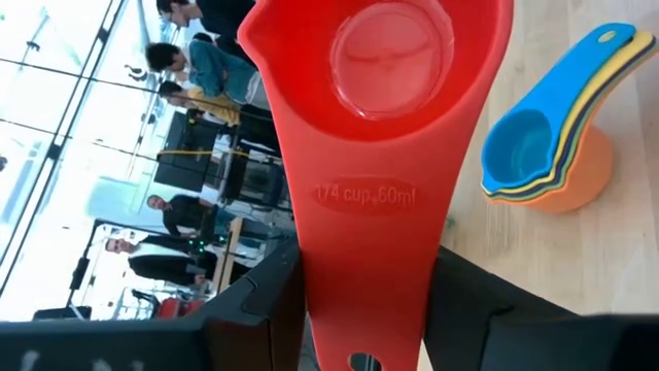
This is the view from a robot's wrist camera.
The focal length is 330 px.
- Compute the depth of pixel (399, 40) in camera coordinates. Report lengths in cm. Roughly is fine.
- 7 centimeters
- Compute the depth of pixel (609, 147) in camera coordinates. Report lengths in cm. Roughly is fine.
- 25 centimeters
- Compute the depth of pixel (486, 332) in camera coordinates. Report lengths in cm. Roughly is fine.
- 6 centimeters
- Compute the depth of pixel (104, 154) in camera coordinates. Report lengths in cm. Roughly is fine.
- 301 centimeters
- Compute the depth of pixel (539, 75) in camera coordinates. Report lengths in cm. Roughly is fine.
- 34 centimeters
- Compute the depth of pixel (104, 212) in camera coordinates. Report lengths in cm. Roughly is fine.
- 295 centimeters
